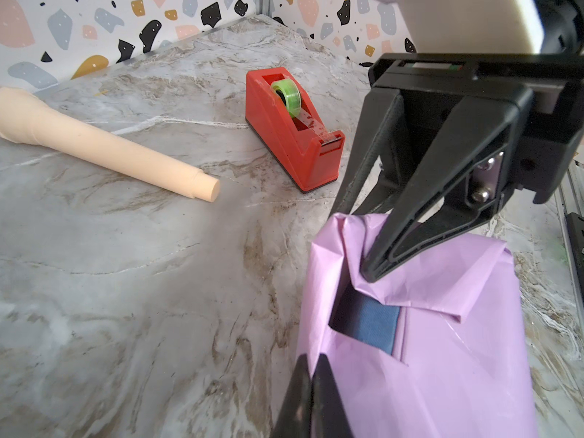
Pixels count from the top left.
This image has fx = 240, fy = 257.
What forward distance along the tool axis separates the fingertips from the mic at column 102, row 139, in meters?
0.198
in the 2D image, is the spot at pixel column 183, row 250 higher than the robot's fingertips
yes
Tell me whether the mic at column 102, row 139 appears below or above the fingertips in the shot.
above
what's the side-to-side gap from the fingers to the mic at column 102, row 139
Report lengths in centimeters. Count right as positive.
-20.9
